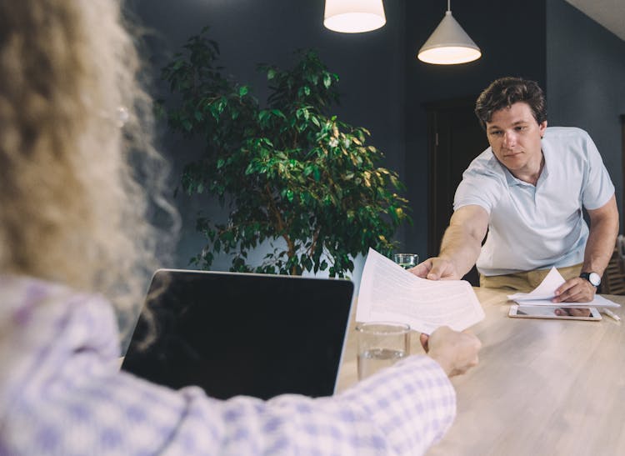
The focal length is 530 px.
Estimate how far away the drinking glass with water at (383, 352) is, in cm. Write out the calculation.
Edges: (363, 323), (363, 379)
True size ≈ 9.1 cm
Size in the image = 379 − 323 = 56 px
Distance from the camera = focal length × true size / size in the image = 530 × 9.1 / 56 = 86.1 cm
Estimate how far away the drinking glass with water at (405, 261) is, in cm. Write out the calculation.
Edges: (392, 259), (419, 259)
True size ≈ 9.7 cm
Size in the image = 419 − 392 = 27 px
Distance from the camera = focal length × true size / size in the image = 530 × 9.7 / 27 = 190.4 cm
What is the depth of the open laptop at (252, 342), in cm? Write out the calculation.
Edges: (132, 331), (344, 345)
True size ≈ 32.5 cm
Size in the image = √((344 − 132)² + (345 − 331)²) = 212 px
Distance from the camera = focal length × true size / size in the image = 530 × 32.5 / 212 = 81.2 cm
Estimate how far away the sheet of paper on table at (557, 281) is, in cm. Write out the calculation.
Edges: (510, 300), (617, 303)
True size ≈ 34.3 cm
Size in the image = √((617 − 510)² + (303 − 300)²) = 107 px
Distance from the camera = focal length × true size / size in the image = 530 × 34.3 / 107 = 169.9 cm
